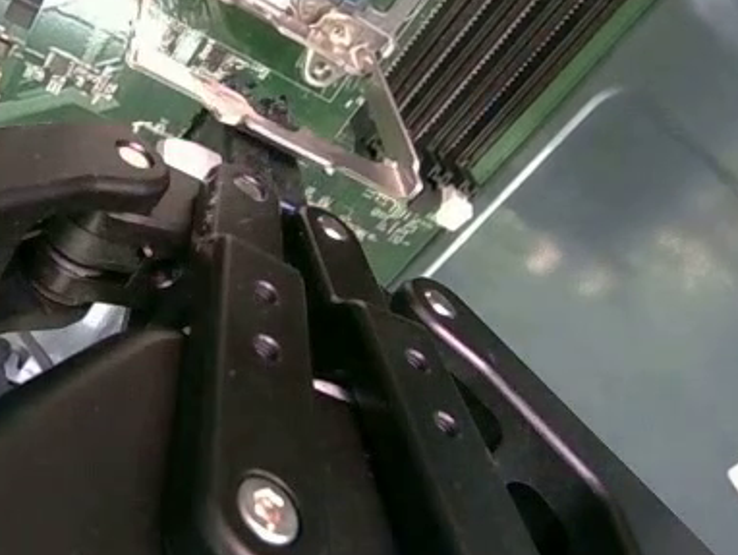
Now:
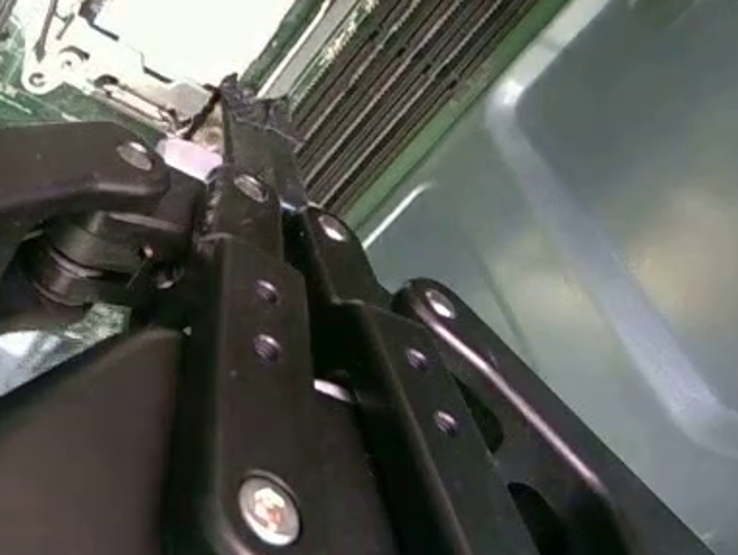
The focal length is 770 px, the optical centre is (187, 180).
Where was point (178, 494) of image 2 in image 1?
on the gripper
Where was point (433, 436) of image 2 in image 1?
on the gripper
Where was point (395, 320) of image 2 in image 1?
on the gripper
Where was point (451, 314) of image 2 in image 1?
on the gripper
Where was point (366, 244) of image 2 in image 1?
[526, 173]
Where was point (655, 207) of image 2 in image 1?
out of view
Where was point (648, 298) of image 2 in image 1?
out of view
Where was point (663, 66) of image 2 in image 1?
out of view
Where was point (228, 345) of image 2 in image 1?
on the gripper
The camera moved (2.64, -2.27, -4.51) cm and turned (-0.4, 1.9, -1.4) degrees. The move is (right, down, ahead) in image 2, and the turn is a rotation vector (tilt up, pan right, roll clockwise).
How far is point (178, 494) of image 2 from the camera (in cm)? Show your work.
Same point in image 1: it moves with the camera, so can't triangulate
Depth by eye ≈ 6.5 cm
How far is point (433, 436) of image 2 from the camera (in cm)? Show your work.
Same point in image 1: it moves with the camera, so can't triangulate
Depth by eye ≈ 8.0 cm
